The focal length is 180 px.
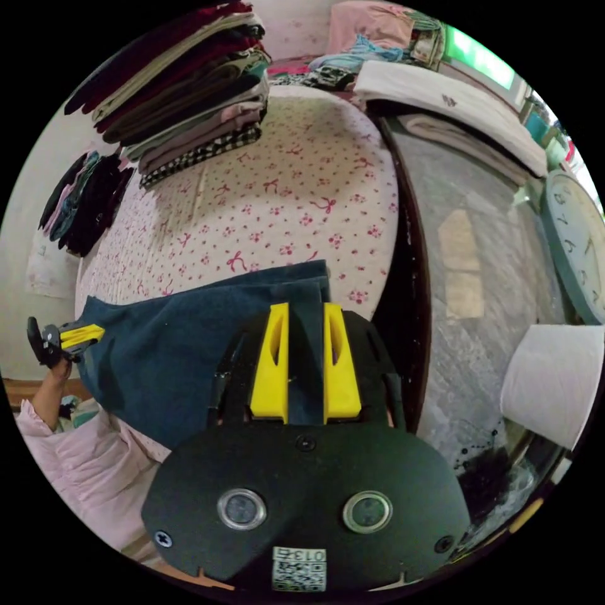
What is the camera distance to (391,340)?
196 mm

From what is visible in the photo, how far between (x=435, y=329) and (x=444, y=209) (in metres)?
0.154

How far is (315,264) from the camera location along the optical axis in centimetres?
20.3

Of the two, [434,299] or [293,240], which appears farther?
[293,240]

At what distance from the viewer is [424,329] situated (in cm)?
16.5

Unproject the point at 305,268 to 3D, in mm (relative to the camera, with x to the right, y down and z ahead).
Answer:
(5, -46, 205)

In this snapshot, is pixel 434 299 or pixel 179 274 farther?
pixel 179 274

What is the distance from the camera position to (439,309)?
14.9 centimetres

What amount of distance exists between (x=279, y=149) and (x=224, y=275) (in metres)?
0.261

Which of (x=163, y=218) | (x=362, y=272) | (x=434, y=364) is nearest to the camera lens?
(x=434, y=364)

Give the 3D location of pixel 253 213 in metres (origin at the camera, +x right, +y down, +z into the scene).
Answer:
(-0.074, -0.144, 0.242)

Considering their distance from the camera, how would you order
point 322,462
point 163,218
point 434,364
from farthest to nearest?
point 163,218
point 434,364
point 322,462

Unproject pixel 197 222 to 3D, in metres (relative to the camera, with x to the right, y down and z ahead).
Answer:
(-0.186, -0.153, 0.262)

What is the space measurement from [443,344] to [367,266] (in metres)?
0.125

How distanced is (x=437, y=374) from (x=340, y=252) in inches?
7.08

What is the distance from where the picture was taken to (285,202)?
23.4 centimetres

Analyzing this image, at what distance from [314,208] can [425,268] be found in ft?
0.538

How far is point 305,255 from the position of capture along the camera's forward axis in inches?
8.64

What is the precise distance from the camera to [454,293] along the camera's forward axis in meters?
0.148

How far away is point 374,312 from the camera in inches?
7.78

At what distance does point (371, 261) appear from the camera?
20.4cm

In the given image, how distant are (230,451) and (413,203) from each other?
28.0cm

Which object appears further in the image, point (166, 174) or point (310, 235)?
point (166, 174)
